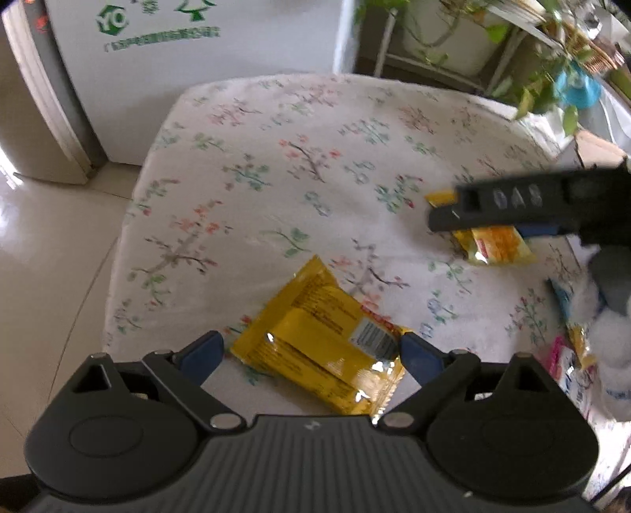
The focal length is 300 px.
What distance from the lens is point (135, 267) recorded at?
0.173 metres

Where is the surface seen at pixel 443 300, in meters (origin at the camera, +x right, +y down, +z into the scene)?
(0.086, 0.022, 0.177)

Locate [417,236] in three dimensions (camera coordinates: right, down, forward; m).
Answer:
(0.075, -0.020, 0.198)

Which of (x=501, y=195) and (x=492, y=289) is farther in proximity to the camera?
(x=492, y=289)

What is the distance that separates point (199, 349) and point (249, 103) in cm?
26.2

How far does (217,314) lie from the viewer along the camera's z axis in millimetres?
163

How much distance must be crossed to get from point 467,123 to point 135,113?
53.8cm

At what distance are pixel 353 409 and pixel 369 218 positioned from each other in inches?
5.08

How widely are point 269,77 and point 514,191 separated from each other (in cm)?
32.4

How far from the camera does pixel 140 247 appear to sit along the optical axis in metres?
0.180

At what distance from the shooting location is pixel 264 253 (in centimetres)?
18.4

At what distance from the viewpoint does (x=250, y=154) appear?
227 mm

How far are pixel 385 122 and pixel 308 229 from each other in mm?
162

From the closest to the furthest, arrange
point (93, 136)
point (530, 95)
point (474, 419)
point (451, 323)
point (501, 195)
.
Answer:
point (474, 419), point (501, 195), point (451, 323), point (530, 95), point (93, 136)

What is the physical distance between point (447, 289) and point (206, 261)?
158 mm

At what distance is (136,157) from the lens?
0.536m

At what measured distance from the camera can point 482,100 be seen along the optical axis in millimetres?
333

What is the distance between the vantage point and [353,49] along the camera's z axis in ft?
1.313

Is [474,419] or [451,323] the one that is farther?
[451,323]

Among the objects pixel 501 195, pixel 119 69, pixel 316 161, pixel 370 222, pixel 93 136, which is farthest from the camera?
pixel 93 136

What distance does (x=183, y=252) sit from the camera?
0.180 metres

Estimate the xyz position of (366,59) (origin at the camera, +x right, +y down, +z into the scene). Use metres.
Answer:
(0.115, -0.430, 0.495)

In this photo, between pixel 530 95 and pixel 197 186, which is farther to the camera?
pixel 530 95
